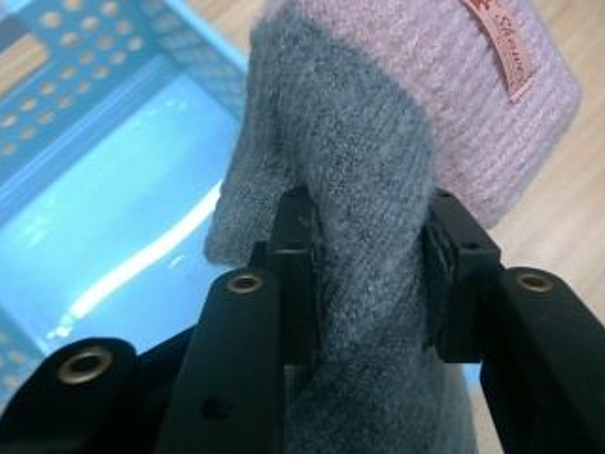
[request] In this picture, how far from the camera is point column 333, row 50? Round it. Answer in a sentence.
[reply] The camera is 4 inches from point column 333, row 50.
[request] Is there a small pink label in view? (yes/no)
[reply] Yes.
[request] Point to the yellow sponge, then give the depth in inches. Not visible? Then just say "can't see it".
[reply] can't see it
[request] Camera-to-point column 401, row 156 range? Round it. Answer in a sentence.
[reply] I'd estimate 4 inches.
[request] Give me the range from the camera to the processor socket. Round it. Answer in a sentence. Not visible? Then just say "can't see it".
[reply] can't see it
